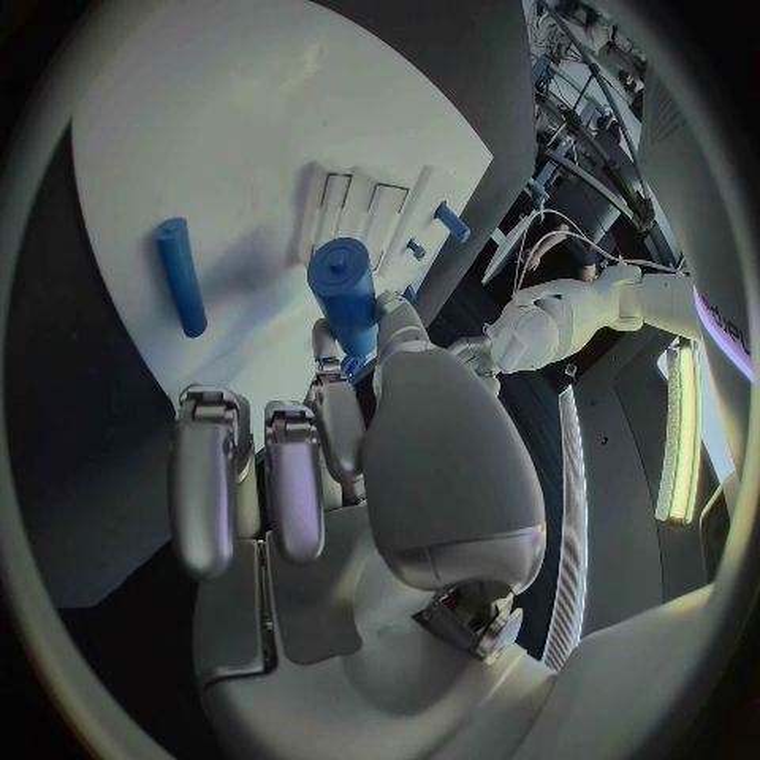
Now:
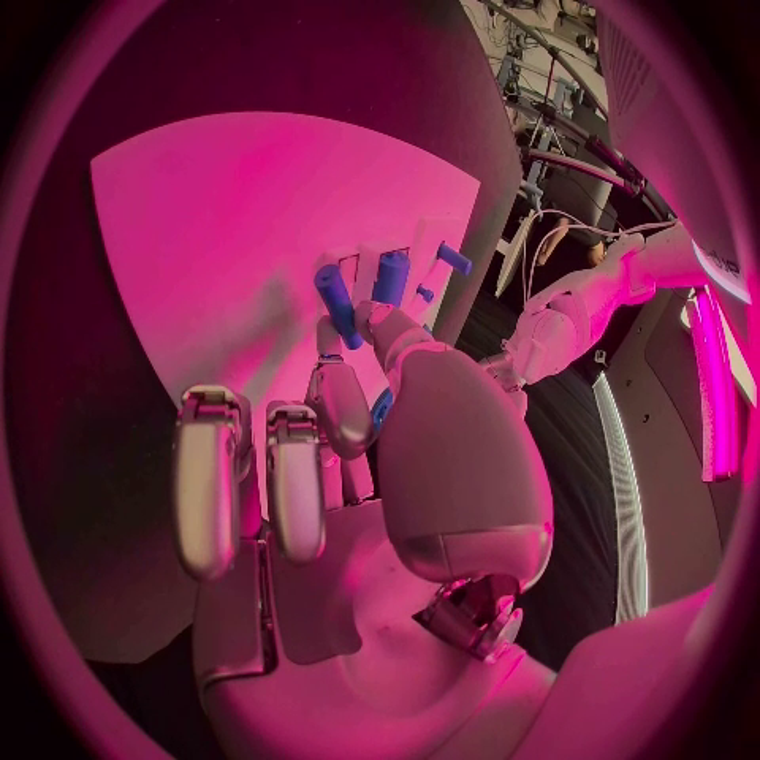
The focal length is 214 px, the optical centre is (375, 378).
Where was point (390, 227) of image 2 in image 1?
[392, 162]
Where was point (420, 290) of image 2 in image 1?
[411, 245]
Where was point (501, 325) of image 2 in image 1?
[481, 311]
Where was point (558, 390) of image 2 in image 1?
[524, 388]
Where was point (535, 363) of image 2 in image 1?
[513, 355]
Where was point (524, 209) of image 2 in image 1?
[527, 208]
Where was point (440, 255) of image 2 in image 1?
[439, 215]
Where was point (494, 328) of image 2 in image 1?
[475, 312]
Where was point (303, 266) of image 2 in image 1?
[286, 172]
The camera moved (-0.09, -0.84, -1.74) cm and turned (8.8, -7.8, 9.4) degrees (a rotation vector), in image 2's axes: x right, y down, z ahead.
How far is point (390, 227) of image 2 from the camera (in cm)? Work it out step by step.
In image 1: (392, 162)
Lens distortion: too large to triangulate
Depth: about 16.2 cm
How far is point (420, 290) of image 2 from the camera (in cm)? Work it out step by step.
In image 1: (411, 245)
Lens distortion: too large to triangulate
Depth: about 24.9 cm
